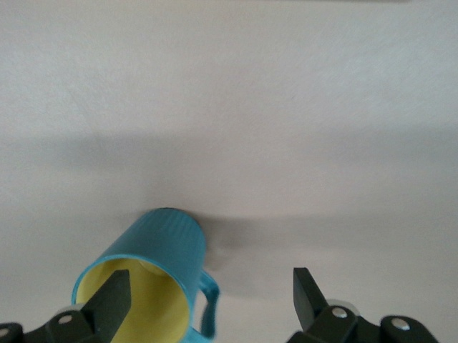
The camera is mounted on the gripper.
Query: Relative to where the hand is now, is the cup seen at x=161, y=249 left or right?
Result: Left
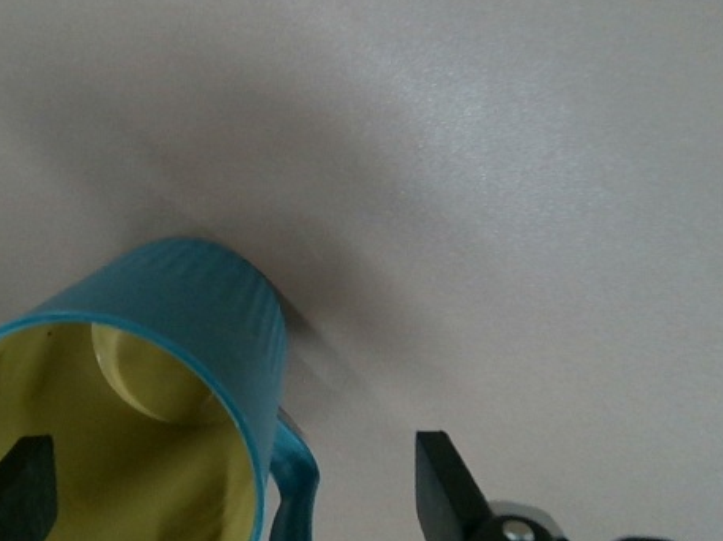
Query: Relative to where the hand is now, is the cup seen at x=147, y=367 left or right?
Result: Left
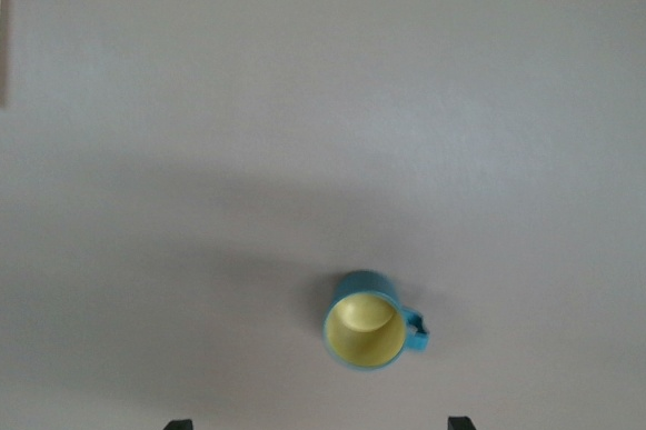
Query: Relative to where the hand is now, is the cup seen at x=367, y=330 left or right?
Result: Right
